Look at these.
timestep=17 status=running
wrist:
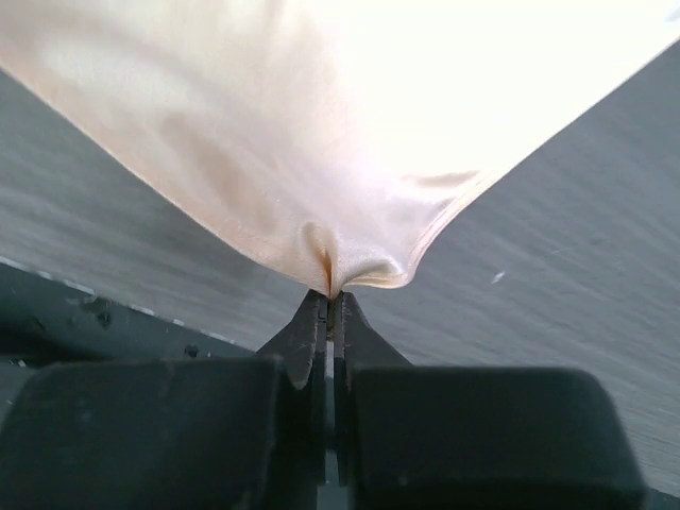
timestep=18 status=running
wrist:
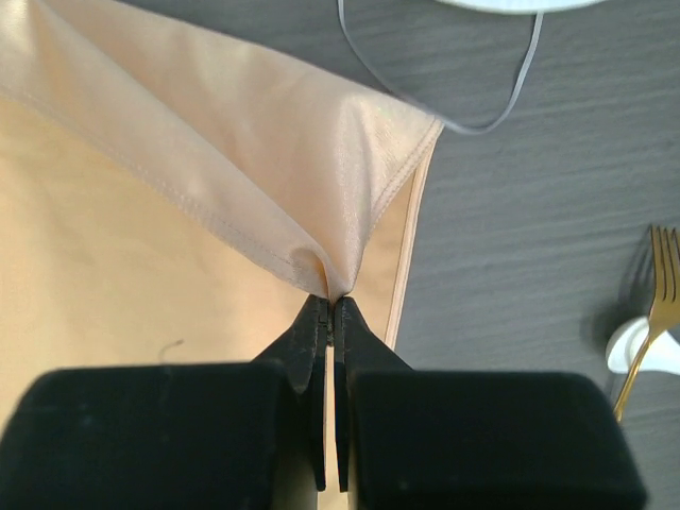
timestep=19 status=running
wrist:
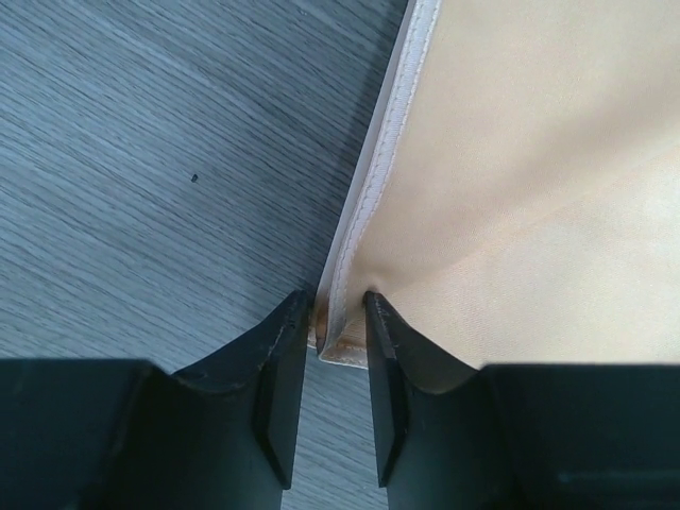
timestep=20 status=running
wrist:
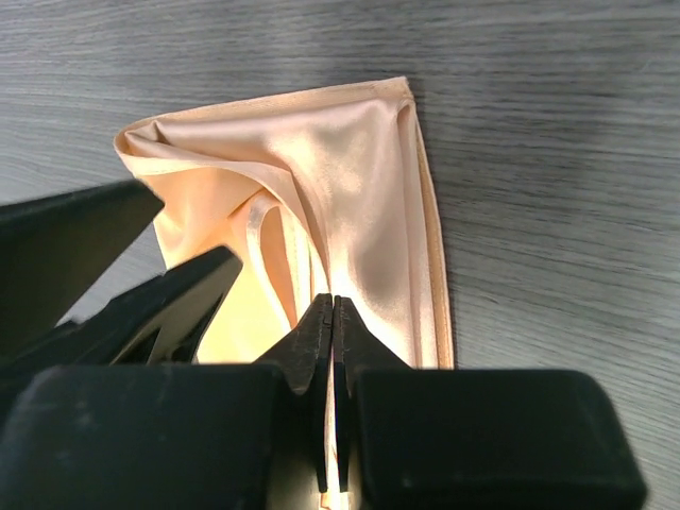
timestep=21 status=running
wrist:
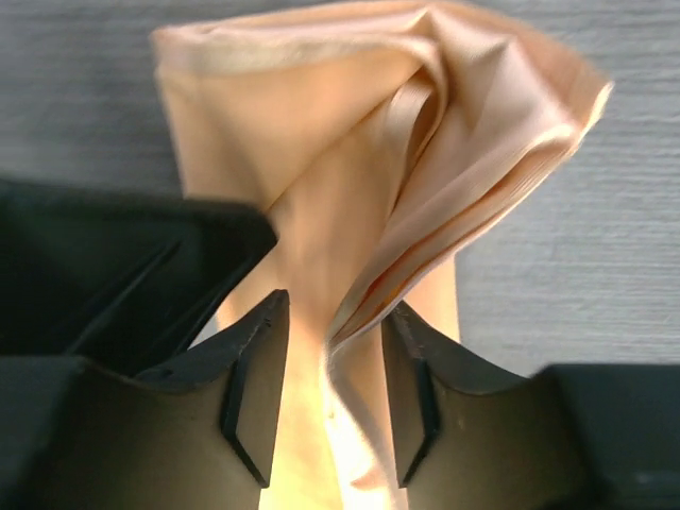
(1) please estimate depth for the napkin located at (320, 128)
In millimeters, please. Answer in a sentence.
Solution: It's roughly 134 millimeters from the lens.
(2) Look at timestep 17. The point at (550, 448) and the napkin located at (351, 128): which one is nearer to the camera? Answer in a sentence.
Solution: The point at (550, 448) is in front.
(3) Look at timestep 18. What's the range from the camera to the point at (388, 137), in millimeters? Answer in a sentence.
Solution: Its depth is about 181 millimeters.
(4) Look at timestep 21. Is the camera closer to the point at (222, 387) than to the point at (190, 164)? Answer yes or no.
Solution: yes
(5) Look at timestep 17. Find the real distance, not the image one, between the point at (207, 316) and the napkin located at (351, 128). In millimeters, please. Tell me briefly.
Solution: Best guess: 120 millimeters.
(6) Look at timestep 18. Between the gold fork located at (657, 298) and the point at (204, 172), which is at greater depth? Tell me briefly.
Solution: The gold fork located at (657, 298), I'd say.
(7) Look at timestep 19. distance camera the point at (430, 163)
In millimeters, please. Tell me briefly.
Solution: Approximately 141 millimeters.
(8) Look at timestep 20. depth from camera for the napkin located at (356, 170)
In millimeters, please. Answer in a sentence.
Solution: The depth is 143 millimeters.
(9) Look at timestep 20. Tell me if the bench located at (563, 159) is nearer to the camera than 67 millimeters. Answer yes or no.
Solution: no
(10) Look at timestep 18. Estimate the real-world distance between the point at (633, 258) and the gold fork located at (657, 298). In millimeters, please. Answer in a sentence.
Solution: They're about 29 millimeters apart.
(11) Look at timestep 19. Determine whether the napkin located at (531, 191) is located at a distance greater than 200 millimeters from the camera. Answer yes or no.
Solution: no
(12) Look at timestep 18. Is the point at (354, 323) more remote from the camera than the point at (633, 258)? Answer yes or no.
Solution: no
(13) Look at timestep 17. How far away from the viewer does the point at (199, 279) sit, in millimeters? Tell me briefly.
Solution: Somewhere near 207 millimeters.
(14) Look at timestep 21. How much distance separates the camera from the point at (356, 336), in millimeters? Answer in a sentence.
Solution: I'd say 143 millimeters.
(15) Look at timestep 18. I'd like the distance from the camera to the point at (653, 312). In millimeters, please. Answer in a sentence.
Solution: I'd estimate 276 millimeters.
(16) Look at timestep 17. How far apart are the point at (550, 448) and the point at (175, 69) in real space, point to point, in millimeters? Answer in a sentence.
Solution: I'd say 198 millimeters.
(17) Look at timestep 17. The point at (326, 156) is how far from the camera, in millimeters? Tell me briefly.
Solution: Depth: 206 millimeters.
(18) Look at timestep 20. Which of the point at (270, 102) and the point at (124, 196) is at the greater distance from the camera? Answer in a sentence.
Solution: It would be the point at (270, 102).
